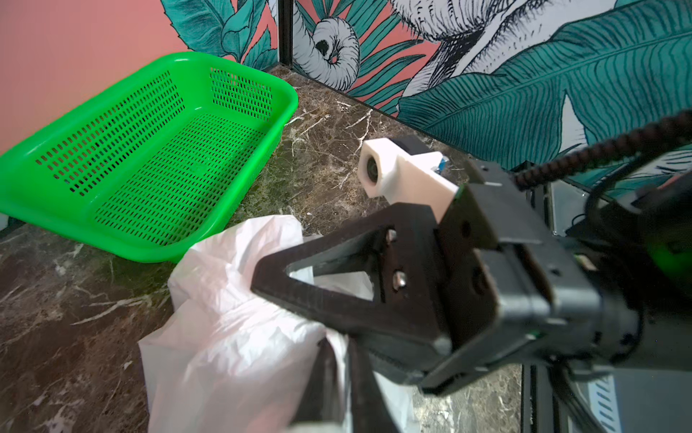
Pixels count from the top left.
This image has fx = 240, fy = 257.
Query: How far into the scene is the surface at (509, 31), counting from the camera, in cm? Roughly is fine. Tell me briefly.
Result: Depth: 48 cm.
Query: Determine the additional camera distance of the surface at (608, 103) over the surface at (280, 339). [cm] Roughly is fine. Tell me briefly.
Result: The surface at (608, 103) is farther by 37 cm.
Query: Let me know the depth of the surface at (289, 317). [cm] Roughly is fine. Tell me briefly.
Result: It's roughly 11 cm from the lens.
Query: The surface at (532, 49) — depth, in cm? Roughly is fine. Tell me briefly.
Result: The camera is 48 cm from the surface at (532, 49).
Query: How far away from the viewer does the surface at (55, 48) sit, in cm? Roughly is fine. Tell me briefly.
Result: Approximately 33 cm.
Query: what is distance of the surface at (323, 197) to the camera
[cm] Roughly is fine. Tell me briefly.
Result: Estimated at 46 cm.
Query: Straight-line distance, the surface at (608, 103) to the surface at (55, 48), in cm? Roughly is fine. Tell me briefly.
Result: Roughly 93 cm in a straight line.
